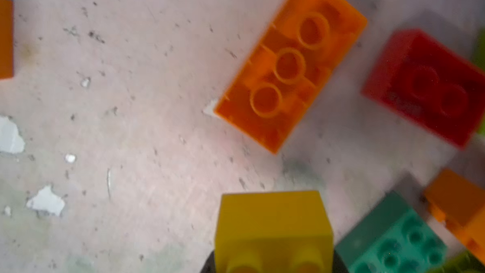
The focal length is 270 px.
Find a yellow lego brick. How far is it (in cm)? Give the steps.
Pixel: (275, 235)
Edge pixels: (215, 265), (332, 265)
Size in the image = 332 - 215 = 117 px
Physical size ~ 3.2 cm
Distance = focal length * physical size / size in the image = 270 * 3.2 / 117 = 7.4 cm
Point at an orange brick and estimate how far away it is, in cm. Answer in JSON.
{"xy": [467, 208], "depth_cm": 13.2}
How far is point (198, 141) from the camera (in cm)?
13.9
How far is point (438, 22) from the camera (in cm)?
13.9
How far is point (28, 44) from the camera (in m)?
0.125
